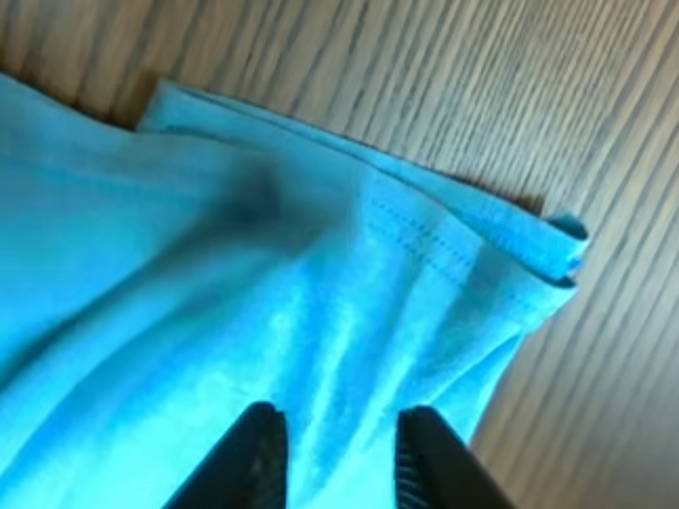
Prompt: Which way should I jog the tool to line it up with the blue fabric at [38, 284], left or right?
Response: left

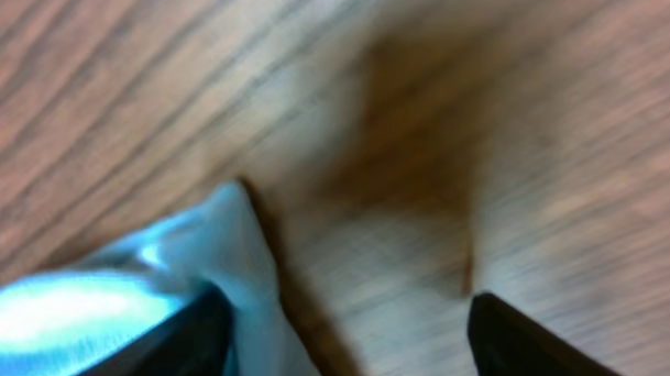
Prompt: Which way should I jog the tool to line it up with the cloth at [79, 310], left or right?
Response: left

